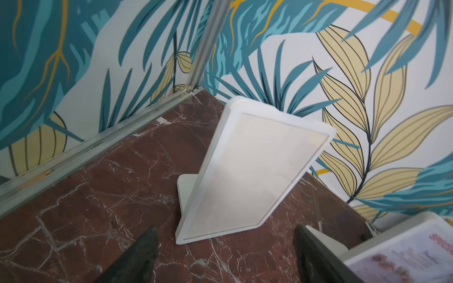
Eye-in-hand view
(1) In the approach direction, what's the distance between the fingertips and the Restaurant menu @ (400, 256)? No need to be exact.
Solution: about 3 inches
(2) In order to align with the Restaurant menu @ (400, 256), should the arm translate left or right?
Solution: right
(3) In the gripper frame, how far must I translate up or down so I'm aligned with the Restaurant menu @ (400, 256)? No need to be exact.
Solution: 6 inches down
